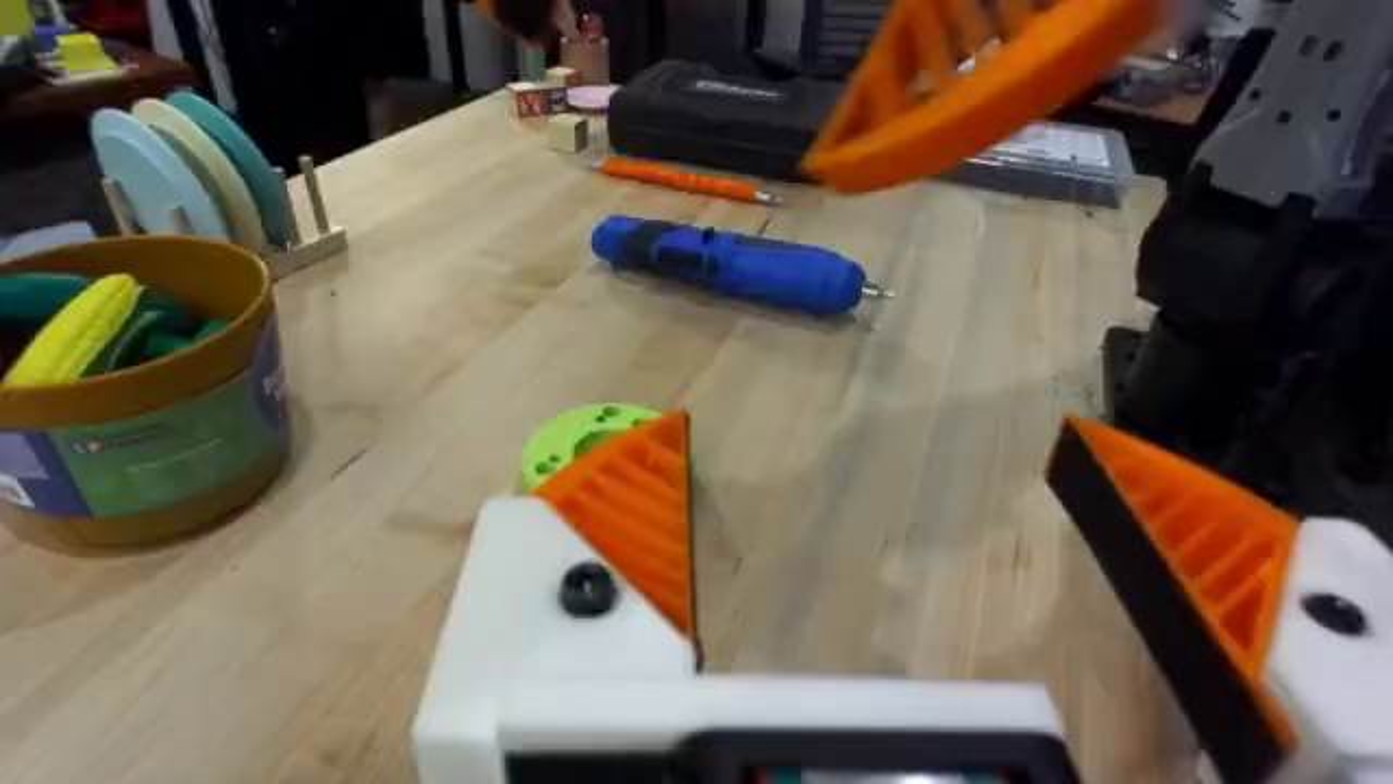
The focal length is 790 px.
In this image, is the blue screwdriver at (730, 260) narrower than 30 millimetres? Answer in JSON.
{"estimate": false}
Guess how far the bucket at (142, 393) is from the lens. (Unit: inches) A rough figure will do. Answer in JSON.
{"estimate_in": 12}
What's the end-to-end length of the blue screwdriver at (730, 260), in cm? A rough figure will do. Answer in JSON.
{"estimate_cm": 23}
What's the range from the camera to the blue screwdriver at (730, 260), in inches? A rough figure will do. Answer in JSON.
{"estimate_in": 22}
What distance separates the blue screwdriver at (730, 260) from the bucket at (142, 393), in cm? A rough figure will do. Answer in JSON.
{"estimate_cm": 36}
